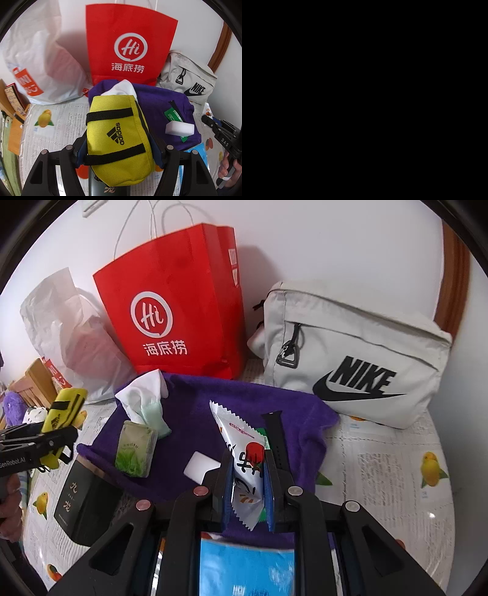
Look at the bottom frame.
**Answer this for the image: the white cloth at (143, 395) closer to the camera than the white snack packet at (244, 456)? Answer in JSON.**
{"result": false}

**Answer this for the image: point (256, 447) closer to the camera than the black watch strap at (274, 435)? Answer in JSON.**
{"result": true}

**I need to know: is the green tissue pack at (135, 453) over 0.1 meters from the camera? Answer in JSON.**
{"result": true}

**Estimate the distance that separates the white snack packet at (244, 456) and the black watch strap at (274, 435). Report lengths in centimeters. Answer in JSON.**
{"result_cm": 15.6}

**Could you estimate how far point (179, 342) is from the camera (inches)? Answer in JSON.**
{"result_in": 10.7}

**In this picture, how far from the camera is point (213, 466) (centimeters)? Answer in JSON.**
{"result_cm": 17.9}

